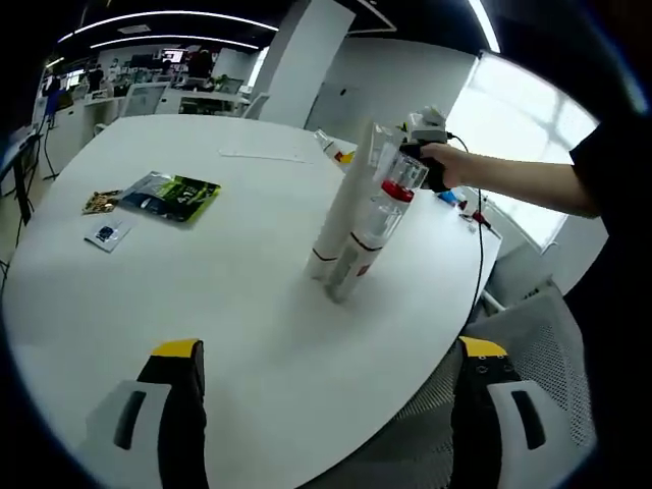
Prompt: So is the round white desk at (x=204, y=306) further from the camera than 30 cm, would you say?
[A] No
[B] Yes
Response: [A]

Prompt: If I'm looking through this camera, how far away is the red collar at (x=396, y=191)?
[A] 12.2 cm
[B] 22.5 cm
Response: [B]

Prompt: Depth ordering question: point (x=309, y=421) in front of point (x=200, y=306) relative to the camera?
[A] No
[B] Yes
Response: [B]

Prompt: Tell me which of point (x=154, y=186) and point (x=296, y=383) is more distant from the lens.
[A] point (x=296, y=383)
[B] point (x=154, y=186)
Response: [B]

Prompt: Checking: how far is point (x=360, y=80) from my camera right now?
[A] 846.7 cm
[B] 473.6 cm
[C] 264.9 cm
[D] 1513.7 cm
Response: [C]

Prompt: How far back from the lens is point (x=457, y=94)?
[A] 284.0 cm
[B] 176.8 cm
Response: [B]

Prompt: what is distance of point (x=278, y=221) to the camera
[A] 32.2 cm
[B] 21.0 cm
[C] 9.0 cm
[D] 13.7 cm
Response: [A]

